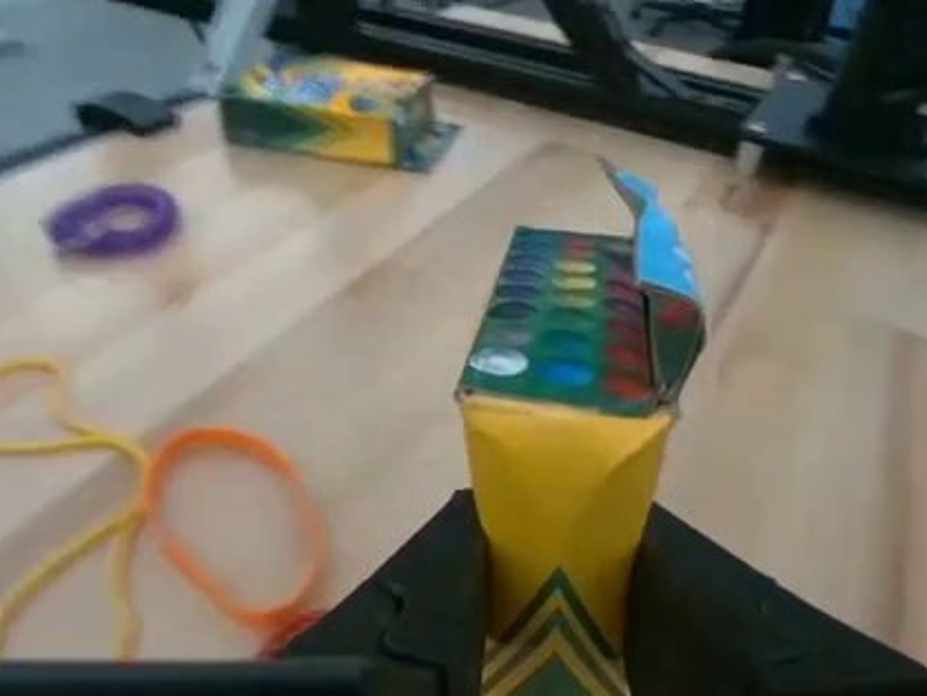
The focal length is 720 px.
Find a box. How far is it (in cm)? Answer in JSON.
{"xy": [329, 107], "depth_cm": 37.5}
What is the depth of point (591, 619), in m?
0.085
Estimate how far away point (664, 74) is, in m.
0.431
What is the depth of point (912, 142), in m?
0.378
